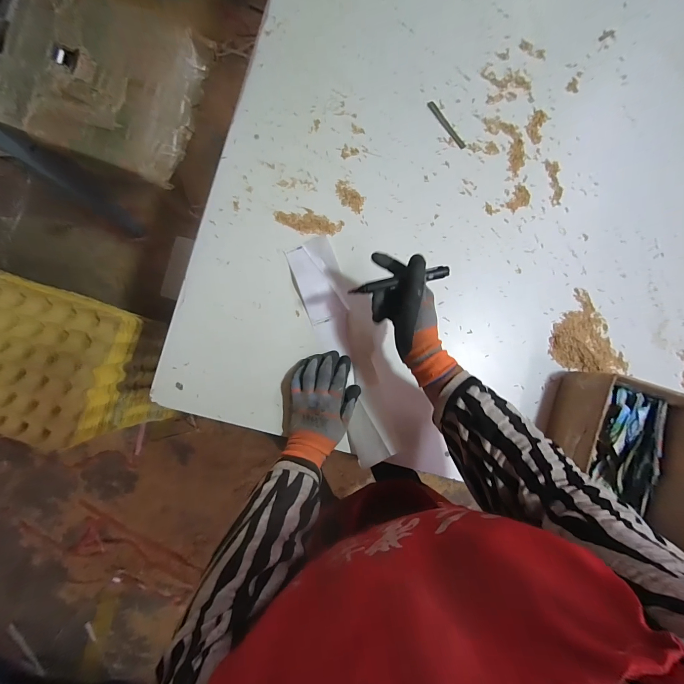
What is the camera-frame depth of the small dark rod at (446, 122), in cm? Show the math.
Opposite edges: (428, 101), (464, 149)
Physical size across the line of sight: about 10.2 cm
Size in pixels = sqrt((464 - 428)^2 + (149 - 101)^2) = 60 px
Focal length: about 310 px
Depth = focal length * physical size / size in pixels = 310 * 10.2 / 60 = 52.7 cm
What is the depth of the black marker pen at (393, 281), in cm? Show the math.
Opposite edges: (348, 292), (449, 271)
Physical size across the line of sight: about 13.3 cm
Size in pixels = sqrt((449 - 348)^2 + (292 - 271)^2) = 103 px
Depth = focal length * physical size / size in pixels = 310 * 13.3 / 103 = 40.0 cm
